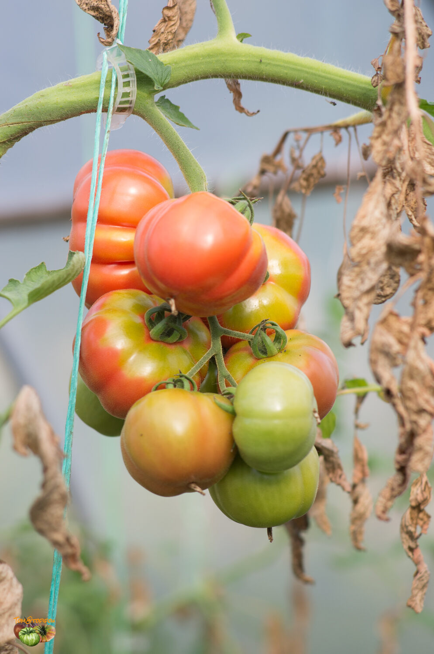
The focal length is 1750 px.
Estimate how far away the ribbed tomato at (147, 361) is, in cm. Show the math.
Opposite edges: (95, 394), (199, 317)
Real size ≈ 5.8 cm
Size in the image = √((199 - 95)² + (394 - 317)²) = 129 px
Depth = focal length × real size / size in the image = 1750 × 5.8 / 129 = 78.7 cm
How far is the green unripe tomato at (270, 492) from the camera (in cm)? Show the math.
Opposite edges: (210, 488), (318, 488)
Real size ≈ 4.8 cm
Size in the image = 318 - 210 = 108 px
Depth = focal length × real size / size in the image = 1750 × 4.8 / 108 = 77.8 cm
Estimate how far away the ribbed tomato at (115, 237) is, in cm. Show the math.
Opposite edges: (107, 152), (93, 303)
Real size ≈ 7.2 cm
Size in the image = √((107 - 93)² + (303 - 152)²) = 152 px
Depth = focal length × real size / size in the image = 1750 × 7.2 / 152 = 82.9 cm
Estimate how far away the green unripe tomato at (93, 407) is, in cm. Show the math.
Opposite edges: (76, 391), (119, 435)
Real size ≈ 3.0 cm
Size in the image = √((119 - 76)² + (435 - 391)²) = 62 px
Depth = focal length × real size / size in the image = 1750 × 3.0 / 62 = 84.7 cm
